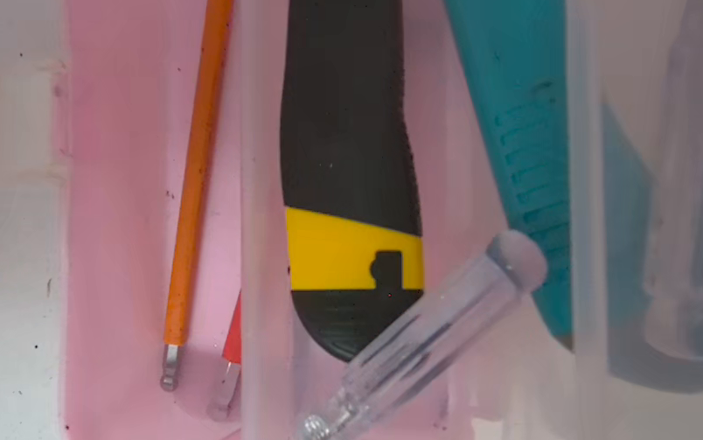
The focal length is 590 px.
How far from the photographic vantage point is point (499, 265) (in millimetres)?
148

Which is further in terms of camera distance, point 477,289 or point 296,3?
point 296,3

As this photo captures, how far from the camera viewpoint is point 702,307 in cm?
11.6

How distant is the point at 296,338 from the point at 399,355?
36mm

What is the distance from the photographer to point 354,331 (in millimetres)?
164

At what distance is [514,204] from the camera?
0.160 m

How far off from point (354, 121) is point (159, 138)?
0.501 feet

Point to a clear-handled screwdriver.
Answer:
(421, 331)

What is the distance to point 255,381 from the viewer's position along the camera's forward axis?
16.4 cm

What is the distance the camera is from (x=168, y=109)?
29.1 centimetres

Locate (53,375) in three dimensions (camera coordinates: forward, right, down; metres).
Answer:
(0.295, -0.164, 0.080)

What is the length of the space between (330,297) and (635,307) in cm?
7.4

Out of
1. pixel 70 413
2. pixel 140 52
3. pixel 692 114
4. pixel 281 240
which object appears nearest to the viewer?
pixel 692 114

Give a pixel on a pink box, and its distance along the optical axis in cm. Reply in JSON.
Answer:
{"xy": [112, 40], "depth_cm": 25.4}

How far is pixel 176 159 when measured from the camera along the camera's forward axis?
0.946ft

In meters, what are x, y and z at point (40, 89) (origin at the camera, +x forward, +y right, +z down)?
(0.234, -0.130, -0.050)

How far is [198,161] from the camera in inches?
10.90

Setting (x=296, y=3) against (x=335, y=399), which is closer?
(x=335, y=399)

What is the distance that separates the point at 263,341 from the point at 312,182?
0.148 ft
